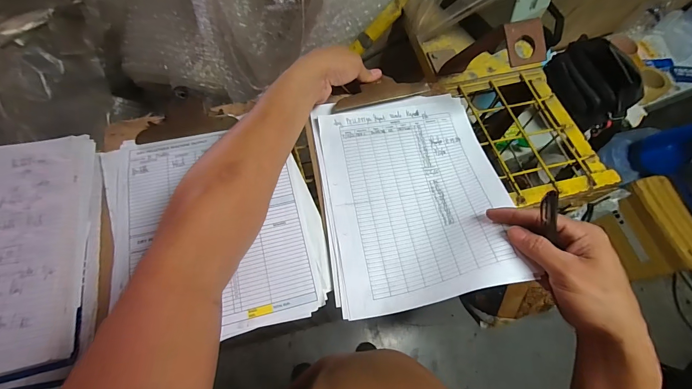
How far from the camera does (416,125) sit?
47.9 cm

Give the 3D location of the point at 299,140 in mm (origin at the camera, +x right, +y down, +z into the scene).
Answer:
(-68, -79, 481)

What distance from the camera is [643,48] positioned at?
1113mm

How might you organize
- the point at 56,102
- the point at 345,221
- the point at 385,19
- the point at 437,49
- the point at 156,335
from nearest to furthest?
the point at 156,335
the point at 345,221
the point at 437,49
the point at 385,19
the point at 56,102

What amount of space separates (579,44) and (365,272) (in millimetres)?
875

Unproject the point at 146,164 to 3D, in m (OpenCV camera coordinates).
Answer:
(-0.265, -0.039, 0.435)

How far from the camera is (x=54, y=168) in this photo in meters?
0.413

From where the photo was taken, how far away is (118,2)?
1.133 metres

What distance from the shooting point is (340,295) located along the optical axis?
1.249ft

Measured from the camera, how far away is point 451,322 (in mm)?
1549

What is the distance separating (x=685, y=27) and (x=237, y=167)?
1635 mm

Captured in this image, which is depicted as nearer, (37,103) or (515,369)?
(37,103)

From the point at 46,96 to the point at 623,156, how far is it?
94.11 inches

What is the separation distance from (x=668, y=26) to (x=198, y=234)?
1.679 metres

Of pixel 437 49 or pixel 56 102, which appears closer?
pixel 437 49

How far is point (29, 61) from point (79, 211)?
1.148m

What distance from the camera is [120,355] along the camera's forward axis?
0.213 meters

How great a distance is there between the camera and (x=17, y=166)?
409 millimetres

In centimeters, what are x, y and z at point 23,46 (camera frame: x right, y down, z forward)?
(-107.9, -49.7, 110.0)

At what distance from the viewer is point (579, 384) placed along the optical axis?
1.107ft

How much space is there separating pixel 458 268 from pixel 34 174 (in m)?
0.523

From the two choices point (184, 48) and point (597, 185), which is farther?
point (184, 48)

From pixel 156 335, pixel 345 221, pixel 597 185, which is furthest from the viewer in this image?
pixel 597 185
